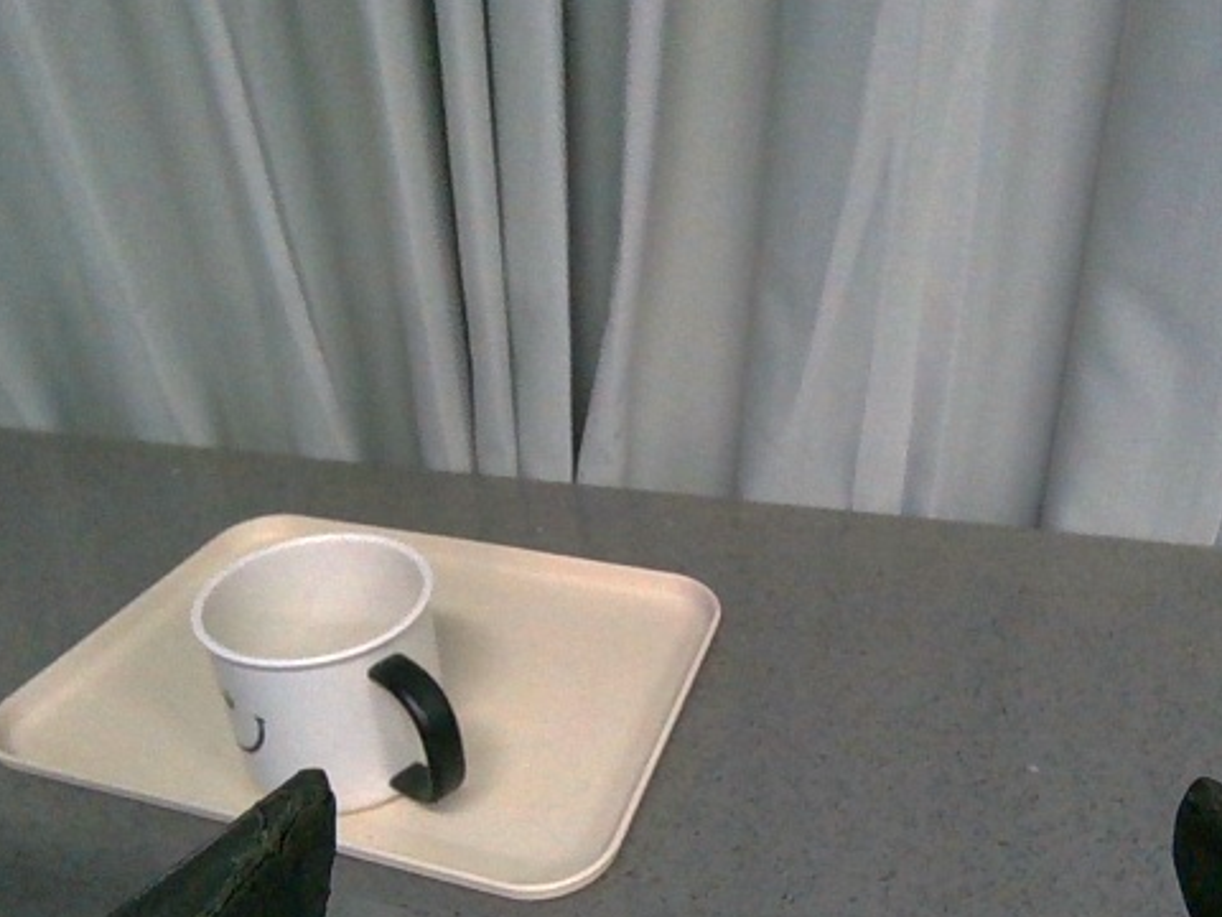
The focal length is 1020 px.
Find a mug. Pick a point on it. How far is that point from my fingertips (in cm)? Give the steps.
Where the fingertips would meet: at (752, 805), depth ≈ 10.0 cm
Mug: at (311, 627), depth ≈ 45.8 cm
Ahead = object depth - fingertip depth = 45.8 - 10.0 = 35.8 cm
Right of the fingertips ≈ -17.1 cm
Down from the fingertips ≈ 0.0 cm
Distance = √(ahead² + right² + down²) = √(35.8² + (-17.1)² + 0.0²) = 39.7 cm
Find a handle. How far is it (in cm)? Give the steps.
Pixel: (426, 780)
Edge pixels: (404, 655), (434, 800)
Apparent span = √((434 - 404)² + (800 - 655)²) = 148 px
Actual span ≈ 5.9 cm
Distance from the camera = focal length × actual span / apparent span = 1020 × 5.9 / 148 = 40.7 cm
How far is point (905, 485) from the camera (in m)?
0.630
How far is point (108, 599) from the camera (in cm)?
56.5
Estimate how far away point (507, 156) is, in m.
0.549
